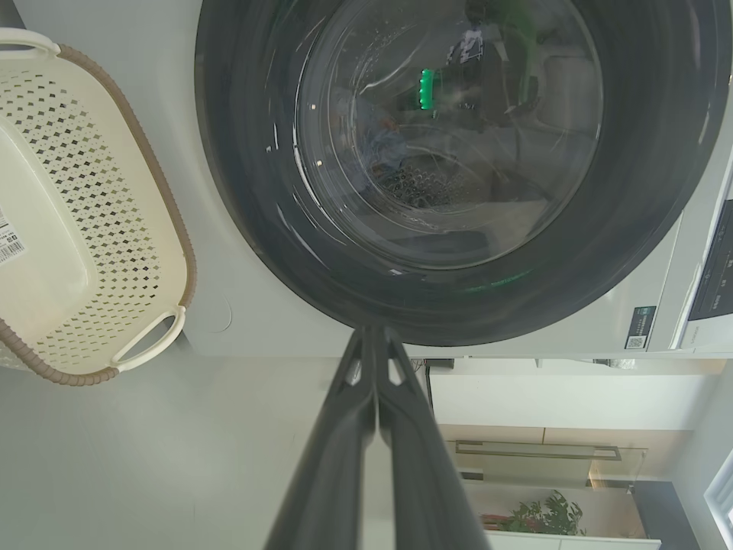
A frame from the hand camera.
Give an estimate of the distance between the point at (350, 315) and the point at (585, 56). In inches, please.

Roughly 12.9 in in a straight line.

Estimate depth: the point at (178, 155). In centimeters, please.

I'd estimate 40.4 cm.

